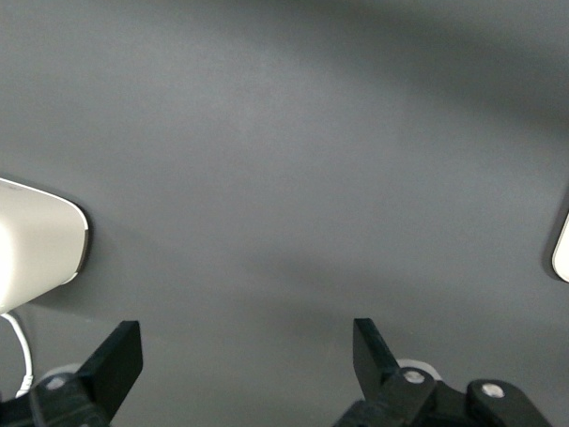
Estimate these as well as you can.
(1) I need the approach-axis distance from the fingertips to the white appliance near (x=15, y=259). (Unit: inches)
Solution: Approx. 9.5 in.
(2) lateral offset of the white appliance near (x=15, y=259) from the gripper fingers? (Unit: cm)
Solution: 27.9 cm to the left.
